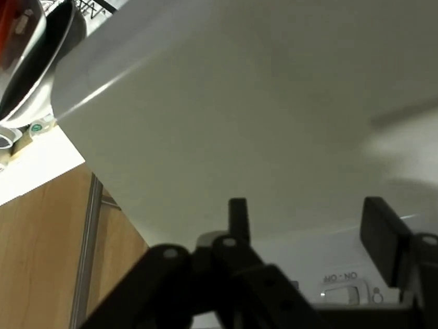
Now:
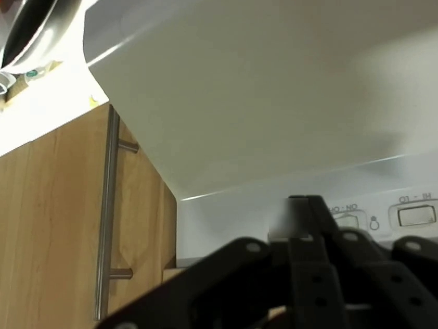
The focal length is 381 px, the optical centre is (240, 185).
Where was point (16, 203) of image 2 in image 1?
out of view
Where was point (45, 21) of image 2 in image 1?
[41, 77]
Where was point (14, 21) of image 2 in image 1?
[11, 77]
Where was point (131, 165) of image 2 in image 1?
[115, 223]
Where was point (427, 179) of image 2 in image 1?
out of view
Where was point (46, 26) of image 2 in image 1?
[42, 82]
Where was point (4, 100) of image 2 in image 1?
[10, 153]
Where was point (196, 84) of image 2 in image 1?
[171, 139]
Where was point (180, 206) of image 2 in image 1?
hidden
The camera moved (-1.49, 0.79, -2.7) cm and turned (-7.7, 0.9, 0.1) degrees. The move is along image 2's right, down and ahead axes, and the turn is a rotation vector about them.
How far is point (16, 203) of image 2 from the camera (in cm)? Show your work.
In image 1: out of view, so can't triangulate
Depth ≈ 58.8 cm
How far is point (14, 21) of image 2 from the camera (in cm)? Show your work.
In image 1: (11, 77)
Lens distortion: small
Corrected for the turn = (11, 77) rotated by (7.7, -0.9, -0.1) degrees = (-9, 18)
Shift in x = -9 − 14 = -23 px
Pixels from centre = -9 − 240 = -249 px
Depth = (focal length × move right − pixels from centre × move ahead) / shift = (381 × (-1.49) − (-249) × (-2.7)) / (-23) = (-567.69 − 672.3) / (-23) = -1239.99 / (-23) = 53.9 cm
